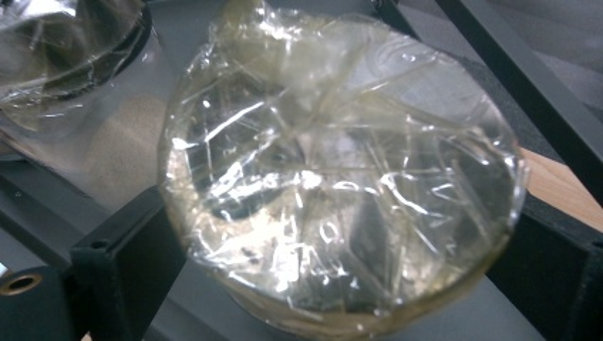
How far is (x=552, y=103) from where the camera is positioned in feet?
0.404

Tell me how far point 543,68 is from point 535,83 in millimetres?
13

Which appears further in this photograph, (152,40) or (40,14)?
(152,40)

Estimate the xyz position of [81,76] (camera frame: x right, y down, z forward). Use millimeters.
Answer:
(-64, -28, 90)

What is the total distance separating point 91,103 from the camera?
0.324 feet

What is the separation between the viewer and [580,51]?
147.3 centimetres

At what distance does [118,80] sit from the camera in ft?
0.338

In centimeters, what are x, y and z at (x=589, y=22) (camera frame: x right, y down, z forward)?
(148.1, -76.5, 158.6)

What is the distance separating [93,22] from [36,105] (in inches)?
1.14

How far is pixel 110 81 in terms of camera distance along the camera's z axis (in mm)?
99

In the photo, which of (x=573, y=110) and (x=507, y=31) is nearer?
(x=573, y=110)

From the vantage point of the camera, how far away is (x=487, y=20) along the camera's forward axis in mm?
155

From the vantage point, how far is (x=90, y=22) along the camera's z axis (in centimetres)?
8.8

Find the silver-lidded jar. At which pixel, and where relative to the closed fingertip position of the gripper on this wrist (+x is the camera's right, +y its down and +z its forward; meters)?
[63,57], offset (-0.075, -0.038, -0.027)

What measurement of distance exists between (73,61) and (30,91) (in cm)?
1.4

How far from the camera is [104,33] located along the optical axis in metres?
0.092

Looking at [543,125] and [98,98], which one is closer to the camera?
[98,98]
